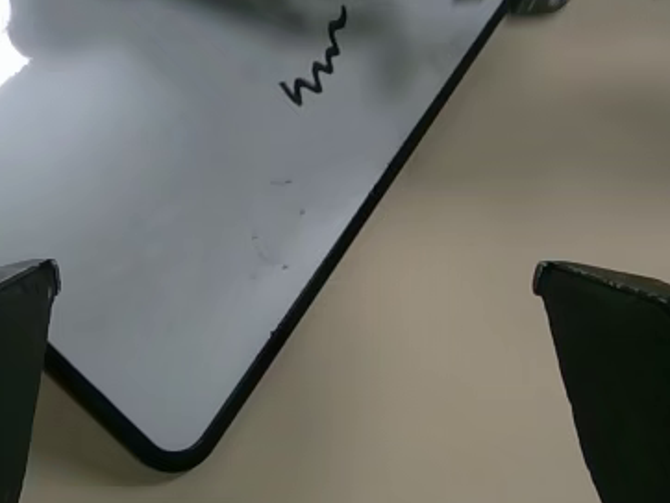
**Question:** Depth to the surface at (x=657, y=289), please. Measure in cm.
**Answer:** 8.6

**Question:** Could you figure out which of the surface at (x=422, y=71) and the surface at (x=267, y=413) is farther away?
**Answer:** surface at (x=422, y=71)

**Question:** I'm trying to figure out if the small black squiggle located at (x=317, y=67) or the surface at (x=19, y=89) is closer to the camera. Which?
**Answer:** surface at (x=19, y=89)

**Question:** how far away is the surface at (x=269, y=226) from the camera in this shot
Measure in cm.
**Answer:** 16.2

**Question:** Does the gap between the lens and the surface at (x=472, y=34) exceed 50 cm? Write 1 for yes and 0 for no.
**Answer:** 0

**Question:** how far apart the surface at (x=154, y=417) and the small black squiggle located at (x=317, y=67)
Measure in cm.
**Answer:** 9.1

